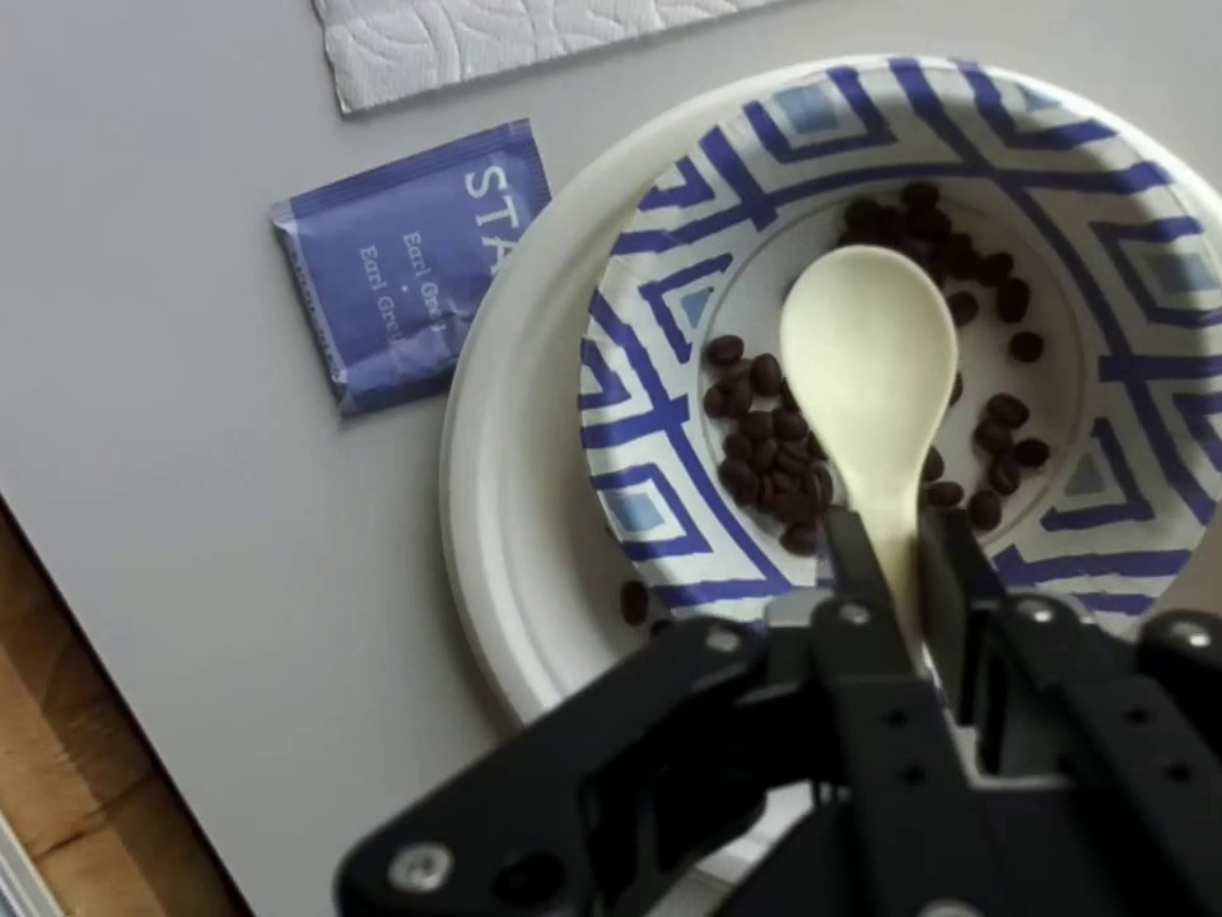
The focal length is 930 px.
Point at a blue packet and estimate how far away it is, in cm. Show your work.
Location: (415, 268)
Endpoints: (396, 161), (461, 347)
Size in pixels = √((461 - 396)² + (347 - 161)²) = 197 px
Physical size ≈ 5.2 cm
Distance = focal length · physical size / size in pixels = 930 · 5.2 / 197 = 24.5 cm
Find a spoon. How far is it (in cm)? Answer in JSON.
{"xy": [868, 338], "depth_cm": 18.8}
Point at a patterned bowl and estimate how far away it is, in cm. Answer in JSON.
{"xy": [1167, 294], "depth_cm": 20.6}
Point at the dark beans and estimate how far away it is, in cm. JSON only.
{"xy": [773, 459], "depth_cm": 24.8}
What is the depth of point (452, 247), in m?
0.249
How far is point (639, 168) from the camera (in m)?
0.225
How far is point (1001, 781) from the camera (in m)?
0.098
